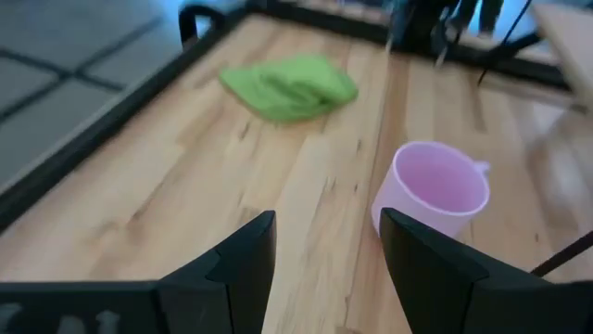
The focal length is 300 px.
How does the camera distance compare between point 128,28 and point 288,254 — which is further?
point 128,28

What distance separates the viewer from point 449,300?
6.5 centimetres

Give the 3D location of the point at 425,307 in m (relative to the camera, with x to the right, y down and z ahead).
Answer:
(0.032, 0.035, 0.076)

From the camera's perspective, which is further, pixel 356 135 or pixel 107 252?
pixel 356 135

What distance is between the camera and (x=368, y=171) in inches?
15.17

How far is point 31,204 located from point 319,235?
11.56 inches

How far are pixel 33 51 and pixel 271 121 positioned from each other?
7.670 ft

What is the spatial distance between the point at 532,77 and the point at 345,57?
0.377 metres

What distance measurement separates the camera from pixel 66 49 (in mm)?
1970

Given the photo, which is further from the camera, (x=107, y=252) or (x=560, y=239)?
(x=560, y=239)

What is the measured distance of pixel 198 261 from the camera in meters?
0.068

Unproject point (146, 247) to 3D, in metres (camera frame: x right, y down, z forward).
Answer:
(-0.146, 0.074, 0.286)

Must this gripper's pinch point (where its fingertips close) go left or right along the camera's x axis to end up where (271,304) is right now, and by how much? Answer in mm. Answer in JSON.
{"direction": "left", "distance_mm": 35}

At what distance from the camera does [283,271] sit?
0.286 m

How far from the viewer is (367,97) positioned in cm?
49.5

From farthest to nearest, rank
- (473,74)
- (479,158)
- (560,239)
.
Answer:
1. (473,74)
2. (479,158)
3. (560,239)

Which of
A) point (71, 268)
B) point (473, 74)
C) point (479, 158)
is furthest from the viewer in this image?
point (473, 74)

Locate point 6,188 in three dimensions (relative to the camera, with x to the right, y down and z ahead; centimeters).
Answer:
(-29.0, 1.9, 29.4)

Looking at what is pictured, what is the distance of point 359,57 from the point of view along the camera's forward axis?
586 millimetres

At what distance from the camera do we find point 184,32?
23.19 inches

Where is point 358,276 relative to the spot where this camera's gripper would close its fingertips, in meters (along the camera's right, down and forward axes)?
(0.047, 0.085, 0.181)

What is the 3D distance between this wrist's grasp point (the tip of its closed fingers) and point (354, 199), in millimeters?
251

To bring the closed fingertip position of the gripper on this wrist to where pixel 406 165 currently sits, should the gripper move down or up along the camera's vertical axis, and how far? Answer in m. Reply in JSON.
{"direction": "up", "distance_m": 0.023}

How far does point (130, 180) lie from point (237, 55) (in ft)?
1.014

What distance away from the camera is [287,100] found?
0.420 metres

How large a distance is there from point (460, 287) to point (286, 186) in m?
0.297

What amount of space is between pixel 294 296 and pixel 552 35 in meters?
0.442
